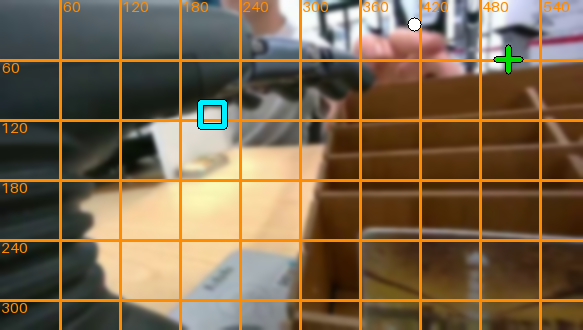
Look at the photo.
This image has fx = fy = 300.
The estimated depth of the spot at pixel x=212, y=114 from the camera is 617 mm.
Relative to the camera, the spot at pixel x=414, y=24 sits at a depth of 1718 mm.
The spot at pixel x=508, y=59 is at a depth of 2767 mm.
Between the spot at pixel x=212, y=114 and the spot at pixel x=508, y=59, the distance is 3201 mm.
